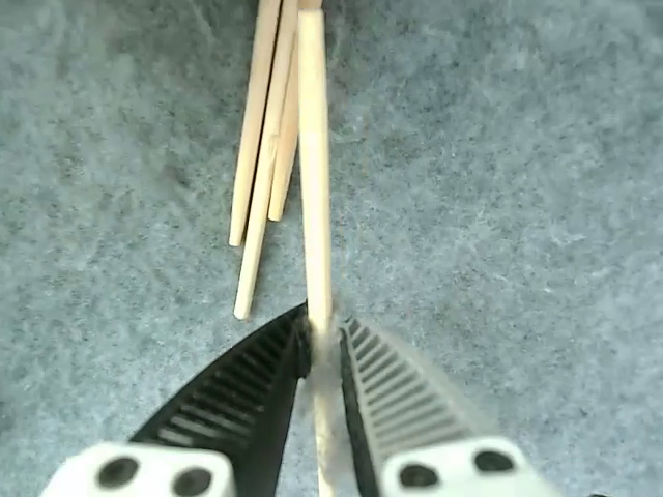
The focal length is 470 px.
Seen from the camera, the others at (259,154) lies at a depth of 0.150 m.
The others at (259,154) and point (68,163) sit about 0.066 m from each other.
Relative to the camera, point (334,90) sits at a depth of 0.142 m.
